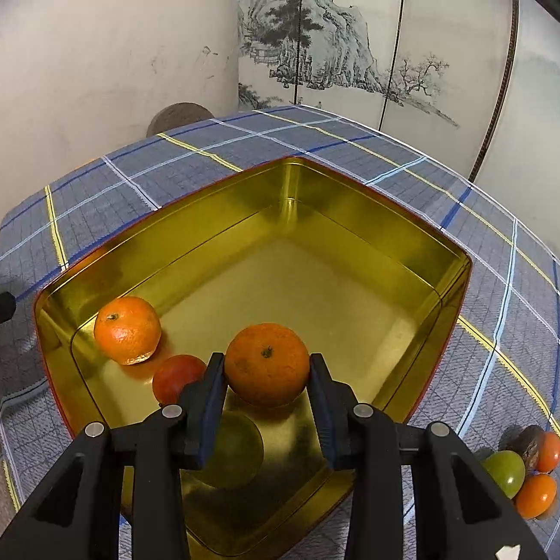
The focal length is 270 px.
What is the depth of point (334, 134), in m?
0.40
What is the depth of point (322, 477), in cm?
11.0
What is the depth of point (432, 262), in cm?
17.5
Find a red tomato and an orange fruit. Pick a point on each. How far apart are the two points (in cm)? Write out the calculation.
Red tomato: at (180, 370), depth ≈ 11.8 cm
Orange fruit: at (266, 358), depth ≈ 10.1 cm
Offset in the image plane ≈ 4.3 cm
Depth offset = 11.8 − 10.1 = 1.7 cm
Distance = √(offset in the image plane² + depth offset²) = √(4.3² + 1.7²) = 4.6 cm
